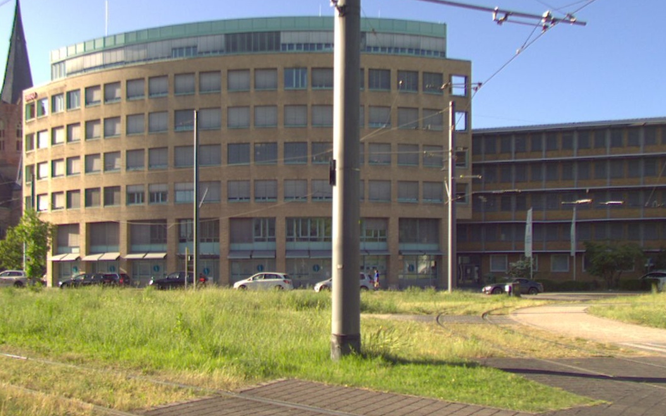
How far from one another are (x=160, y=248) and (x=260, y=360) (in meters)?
56.0

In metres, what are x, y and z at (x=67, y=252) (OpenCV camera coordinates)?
(-29.08, 4.67, 66.48)

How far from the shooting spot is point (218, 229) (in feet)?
219

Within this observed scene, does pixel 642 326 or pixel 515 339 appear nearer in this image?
pixel 515 339

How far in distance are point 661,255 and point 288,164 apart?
1417 inches

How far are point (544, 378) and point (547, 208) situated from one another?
63.3 metres

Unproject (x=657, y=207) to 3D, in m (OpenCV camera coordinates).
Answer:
(31.88, 0.08, 66.58)

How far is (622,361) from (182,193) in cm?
5510

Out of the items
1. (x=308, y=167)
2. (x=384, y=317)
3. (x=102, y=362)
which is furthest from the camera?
(x=308, y=167)

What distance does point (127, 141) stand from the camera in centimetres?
6342

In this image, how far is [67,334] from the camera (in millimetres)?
13243

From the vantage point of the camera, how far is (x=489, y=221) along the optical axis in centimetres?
6950

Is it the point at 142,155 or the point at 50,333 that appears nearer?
the point at 50,333

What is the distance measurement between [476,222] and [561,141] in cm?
1152

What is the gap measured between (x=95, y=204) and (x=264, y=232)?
18.0 metres

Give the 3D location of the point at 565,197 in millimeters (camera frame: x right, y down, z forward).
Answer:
(23706, -909, 68234)

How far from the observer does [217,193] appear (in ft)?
200

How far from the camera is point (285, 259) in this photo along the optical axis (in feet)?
195

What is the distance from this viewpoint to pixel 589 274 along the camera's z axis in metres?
67.2

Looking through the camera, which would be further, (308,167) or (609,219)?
(609,219)

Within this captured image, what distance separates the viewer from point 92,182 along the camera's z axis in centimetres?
6459

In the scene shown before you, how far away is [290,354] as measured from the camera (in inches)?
390

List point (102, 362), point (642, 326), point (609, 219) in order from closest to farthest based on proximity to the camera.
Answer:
point (102, 362)
point (642, 326)
point (609, 219)
